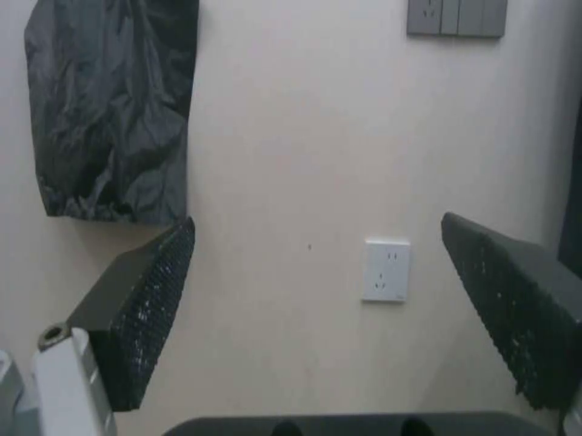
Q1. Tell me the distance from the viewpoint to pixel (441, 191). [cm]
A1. 57.1

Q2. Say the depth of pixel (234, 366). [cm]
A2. 59.7

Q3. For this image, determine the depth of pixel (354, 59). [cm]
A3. 52.4

